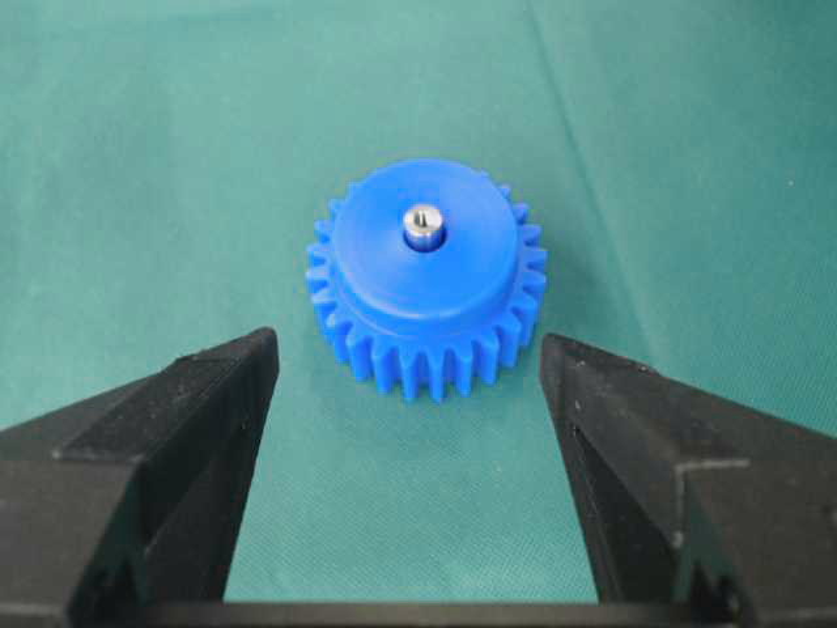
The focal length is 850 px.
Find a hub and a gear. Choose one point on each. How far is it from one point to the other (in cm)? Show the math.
Hub: pixel (421, 223), depth ≈ 26.6 cm
Gear: pixel (424, 278), depth ≈ 25.9 cm
Gap in the image plane ≈ 1.8 cm
Depth gap = 26.6 - 25.9 = 0.7 cm
Distance = sqrt(gap in the image plane^2 + depth gap^2) = sqrt(1.8^2 + 0.7^2) = 1.9 cm
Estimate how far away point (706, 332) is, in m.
0.30
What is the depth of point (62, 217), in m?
0.33
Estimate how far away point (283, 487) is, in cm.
27.7
